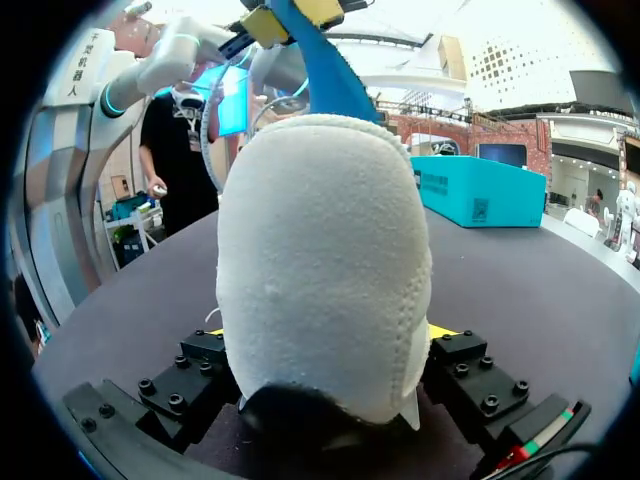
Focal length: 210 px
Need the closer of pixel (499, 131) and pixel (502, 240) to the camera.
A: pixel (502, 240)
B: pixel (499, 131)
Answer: A
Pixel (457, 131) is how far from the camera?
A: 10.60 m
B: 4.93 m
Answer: B
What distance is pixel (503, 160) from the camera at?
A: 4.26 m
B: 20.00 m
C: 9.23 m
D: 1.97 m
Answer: A
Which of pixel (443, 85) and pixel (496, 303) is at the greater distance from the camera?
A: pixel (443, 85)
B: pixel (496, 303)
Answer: A
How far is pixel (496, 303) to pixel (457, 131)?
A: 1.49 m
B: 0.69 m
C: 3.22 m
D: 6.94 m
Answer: D
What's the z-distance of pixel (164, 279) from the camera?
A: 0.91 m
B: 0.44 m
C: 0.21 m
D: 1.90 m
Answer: C
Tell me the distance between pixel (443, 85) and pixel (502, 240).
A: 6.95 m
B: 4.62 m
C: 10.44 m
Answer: A
